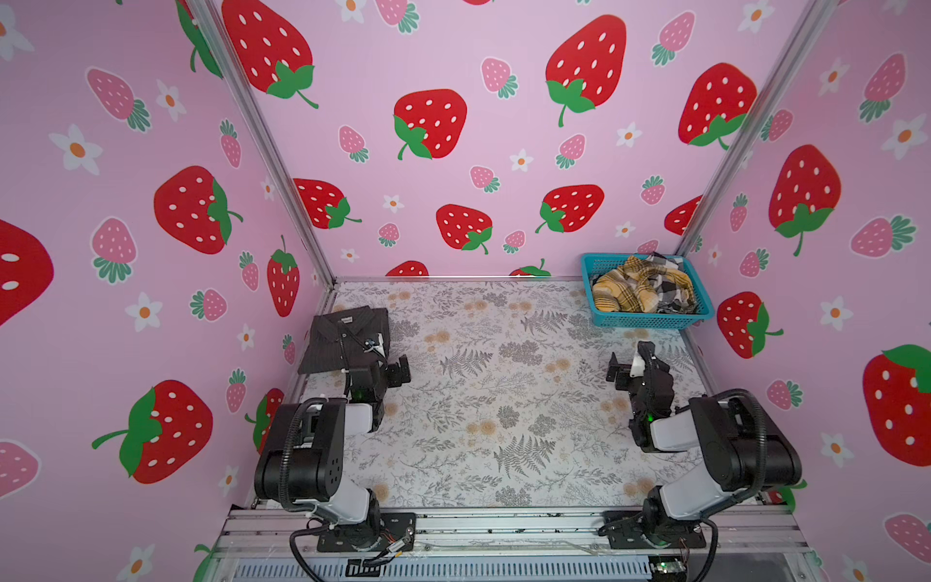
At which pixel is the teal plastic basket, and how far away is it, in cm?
(605, 319), 105.5 cm
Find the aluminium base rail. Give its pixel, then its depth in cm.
(756, 542), 73.8 cm
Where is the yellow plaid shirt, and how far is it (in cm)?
(627, 288), 105.6 cm
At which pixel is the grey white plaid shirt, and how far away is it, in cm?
(671, 298), 101.5 cm
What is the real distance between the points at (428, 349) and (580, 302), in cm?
52.0
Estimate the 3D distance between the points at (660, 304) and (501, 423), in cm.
57.6
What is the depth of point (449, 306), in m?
1.163
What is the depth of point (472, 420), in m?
0.917
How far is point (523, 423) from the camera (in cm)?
91.1
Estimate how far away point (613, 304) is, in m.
1.040
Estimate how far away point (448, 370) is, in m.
1.010
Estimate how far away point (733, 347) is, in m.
0.943
